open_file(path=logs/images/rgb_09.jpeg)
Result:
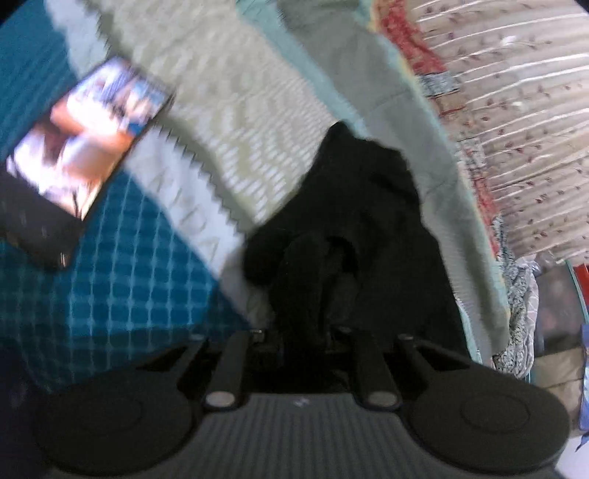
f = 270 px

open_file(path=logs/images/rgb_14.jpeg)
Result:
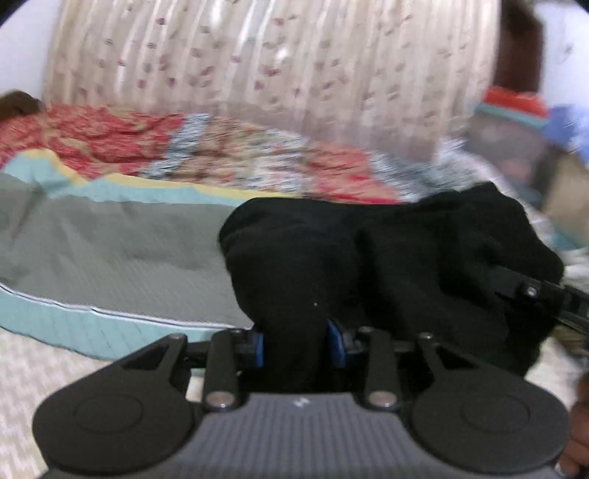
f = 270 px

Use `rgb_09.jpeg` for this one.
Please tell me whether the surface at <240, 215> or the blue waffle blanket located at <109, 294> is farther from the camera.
the surface at <240, 215>

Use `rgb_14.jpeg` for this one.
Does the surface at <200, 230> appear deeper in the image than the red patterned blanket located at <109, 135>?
no

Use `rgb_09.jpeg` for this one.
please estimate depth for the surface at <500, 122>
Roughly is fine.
90cm

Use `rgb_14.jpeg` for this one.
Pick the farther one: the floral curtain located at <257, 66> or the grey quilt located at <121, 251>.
the floral curtain

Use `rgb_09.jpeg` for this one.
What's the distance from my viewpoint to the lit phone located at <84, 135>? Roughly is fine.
11cm

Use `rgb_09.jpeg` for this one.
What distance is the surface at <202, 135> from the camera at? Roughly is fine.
18cm

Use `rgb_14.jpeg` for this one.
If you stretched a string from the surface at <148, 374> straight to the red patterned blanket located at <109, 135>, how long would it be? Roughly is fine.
87cm

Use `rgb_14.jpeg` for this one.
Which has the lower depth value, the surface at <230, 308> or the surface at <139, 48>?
the surface at <230, 308>

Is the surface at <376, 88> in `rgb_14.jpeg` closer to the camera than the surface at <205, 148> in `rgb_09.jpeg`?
no

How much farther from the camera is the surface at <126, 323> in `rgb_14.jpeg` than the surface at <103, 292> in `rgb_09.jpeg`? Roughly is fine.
22cm

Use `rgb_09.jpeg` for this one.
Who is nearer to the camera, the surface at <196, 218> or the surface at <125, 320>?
the surface at <125, 320>

